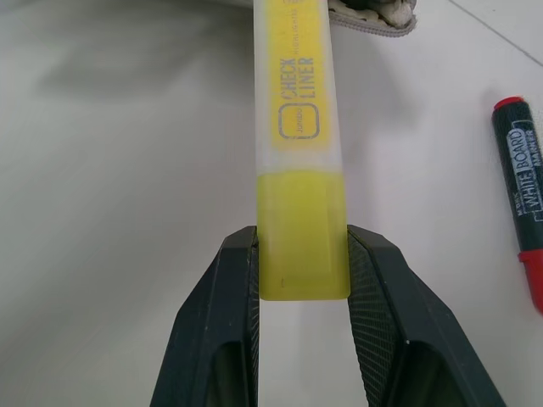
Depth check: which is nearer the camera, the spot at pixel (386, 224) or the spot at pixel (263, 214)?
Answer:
Of the two, the spot at pixel (386, 224) and the spot at pixel (263, 214), the one nearest the camera is the spot at pixel (263, 214).
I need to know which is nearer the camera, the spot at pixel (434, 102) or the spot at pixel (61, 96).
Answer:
Of the spot at pixel (434, 102) and the spot at pixel (61, 96), the lower depth value goes to the spot at pixel (61, 96).
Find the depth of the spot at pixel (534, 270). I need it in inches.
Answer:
In this image, the depth of the spot at pixel (534, 270) is roughly 6.5 inches.
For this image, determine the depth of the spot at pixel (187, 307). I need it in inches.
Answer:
The spot at pixel (187, 307) sits 2.5 inches from the camera.
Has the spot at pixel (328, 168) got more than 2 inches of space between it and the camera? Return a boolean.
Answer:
True
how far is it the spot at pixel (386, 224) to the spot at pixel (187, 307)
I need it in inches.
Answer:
Taking depth into account, the spot at pixel (386, 224) and the spot at pixel (187, 307) are 4.9 inches apart.
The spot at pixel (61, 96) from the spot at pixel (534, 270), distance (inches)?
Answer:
The distance of the spot at pixel (61, 96) from the spot at pixel (534, 270) is about 9.8 inches.
